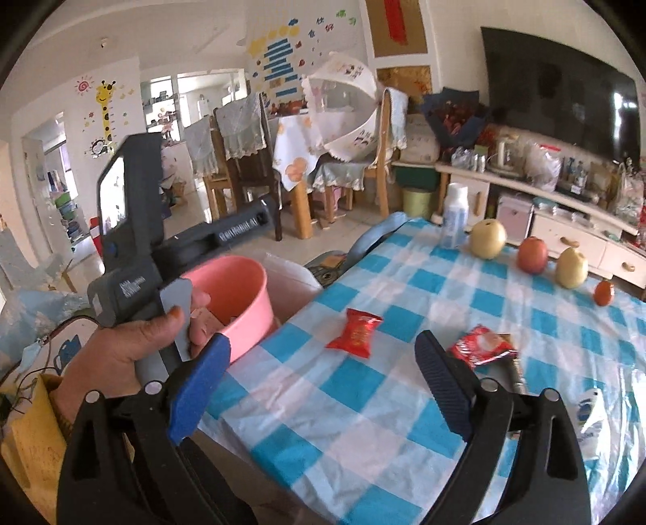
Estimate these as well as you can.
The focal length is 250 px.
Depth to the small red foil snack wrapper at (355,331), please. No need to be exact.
0.3 m

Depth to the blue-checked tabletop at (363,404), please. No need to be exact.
0.2 m

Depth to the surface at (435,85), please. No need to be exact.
1.2 m

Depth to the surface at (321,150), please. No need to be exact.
1.3 m

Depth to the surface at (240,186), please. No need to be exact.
1.6 m

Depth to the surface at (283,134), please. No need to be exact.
1.2 m

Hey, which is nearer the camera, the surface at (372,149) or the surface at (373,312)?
The surface at (373,312)

